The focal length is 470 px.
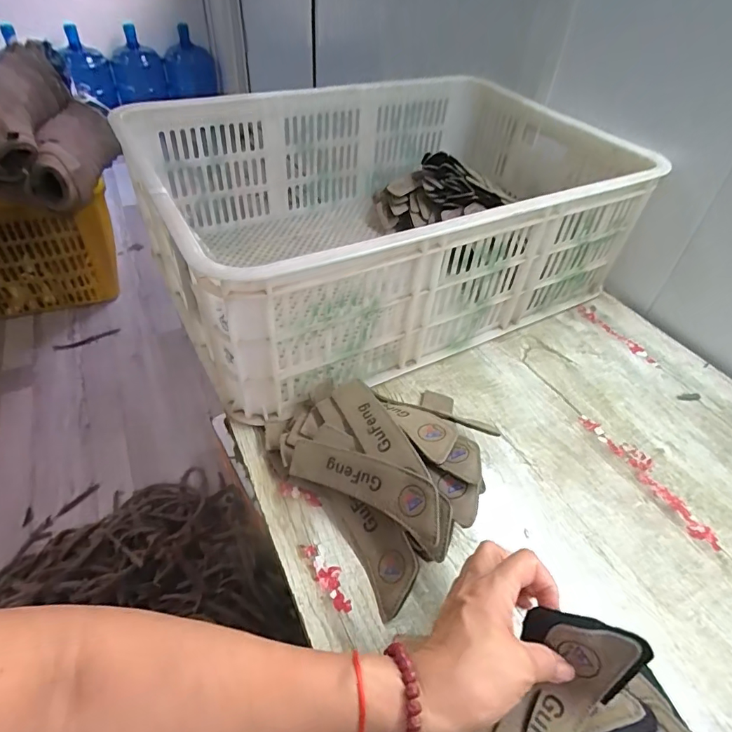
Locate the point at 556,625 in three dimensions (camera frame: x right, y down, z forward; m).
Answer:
(0.125, 0.170, 0.305)

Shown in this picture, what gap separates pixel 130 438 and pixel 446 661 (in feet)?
3.803

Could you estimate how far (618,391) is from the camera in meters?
0.583

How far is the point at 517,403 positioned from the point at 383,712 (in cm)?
37.6

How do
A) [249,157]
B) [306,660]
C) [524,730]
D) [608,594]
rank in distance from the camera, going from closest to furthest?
[306,660] < [524,730] < [608,594] < [249,157]

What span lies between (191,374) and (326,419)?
1.049 m

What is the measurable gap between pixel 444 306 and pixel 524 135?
0.467 metres

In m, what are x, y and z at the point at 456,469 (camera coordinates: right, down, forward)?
(0.080, 0.091, 0.411)

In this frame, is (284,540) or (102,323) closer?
(284,540)

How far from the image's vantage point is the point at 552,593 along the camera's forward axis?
1.028 ft

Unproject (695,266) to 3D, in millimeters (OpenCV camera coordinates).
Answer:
(465, -141, 657)

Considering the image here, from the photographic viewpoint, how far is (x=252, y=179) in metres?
0.777

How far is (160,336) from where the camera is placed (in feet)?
5.098

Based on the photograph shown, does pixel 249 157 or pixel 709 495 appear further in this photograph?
pixel 249 157

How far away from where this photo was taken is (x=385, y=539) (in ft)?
1.307

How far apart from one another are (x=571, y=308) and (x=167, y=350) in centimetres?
123.6

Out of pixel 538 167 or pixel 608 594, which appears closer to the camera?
pixel 608 594

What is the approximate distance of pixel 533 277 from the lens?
0.599 m

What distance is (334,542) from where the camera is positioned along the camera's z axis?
41.8cm

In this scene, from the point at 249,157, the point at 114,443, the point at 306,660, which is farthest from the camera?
the point at 114,443

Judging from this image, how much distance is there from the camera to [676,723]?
0.968 feet

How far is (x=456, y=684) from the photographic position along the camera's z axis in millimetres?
259

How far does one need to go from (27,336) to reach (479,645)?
1825 mm
